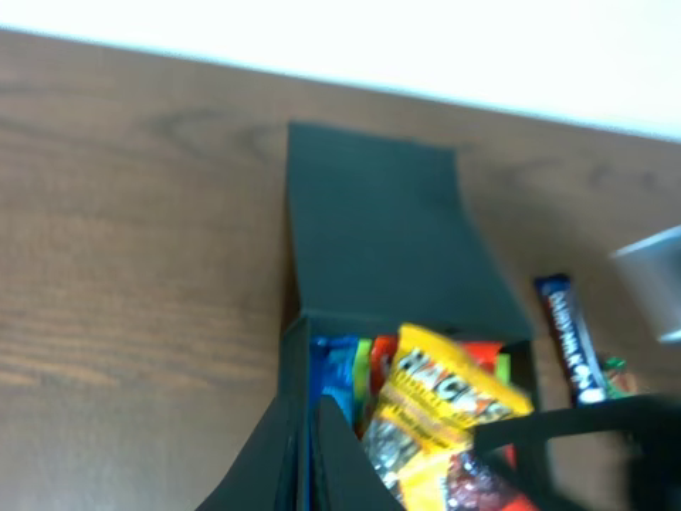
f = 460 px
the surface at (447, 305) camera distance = 15.1 inches.
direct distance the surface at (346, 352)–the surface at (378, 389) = 1.5 inches.
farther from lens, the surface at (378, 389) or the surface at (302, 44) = The surface at (302, 44).
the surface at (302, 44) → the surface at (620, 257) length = 17.7 inches.
